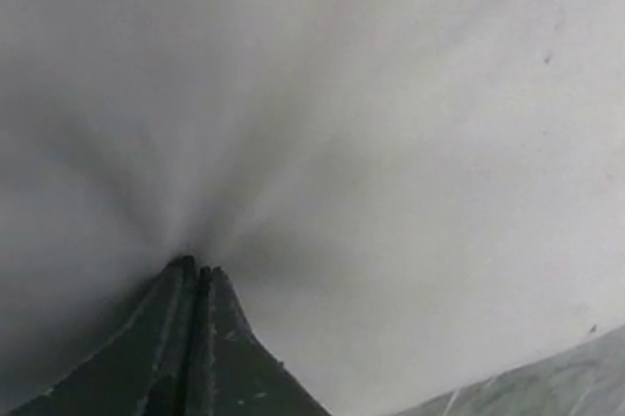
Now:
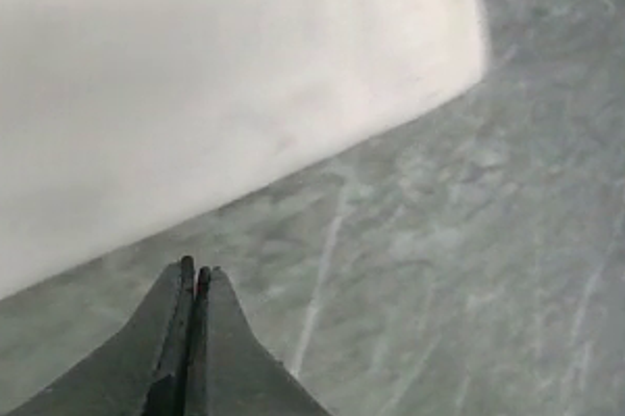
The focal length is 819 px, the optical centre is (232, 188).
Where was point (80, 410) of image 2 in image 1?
on the gripper
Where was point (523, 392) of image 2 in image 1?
out of view
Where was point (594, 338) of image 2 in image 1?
out of view
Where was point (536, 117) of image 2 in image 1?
out of view
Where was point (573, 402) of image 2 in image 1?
out of view
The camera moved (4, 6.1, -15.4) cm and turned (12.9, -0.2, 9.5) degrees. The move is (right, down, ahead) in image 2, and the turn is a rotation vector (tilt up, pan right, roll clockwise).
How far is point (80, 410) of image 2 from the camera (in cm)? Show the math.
Match in image 1: it moves with the camera, so can't triangulate
Depth ≈ 8.2 cm
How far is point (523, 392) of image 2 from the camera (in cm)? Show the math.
Match in image 1: out of view, so can't triangulate
Depth ≈ 48.3 cm
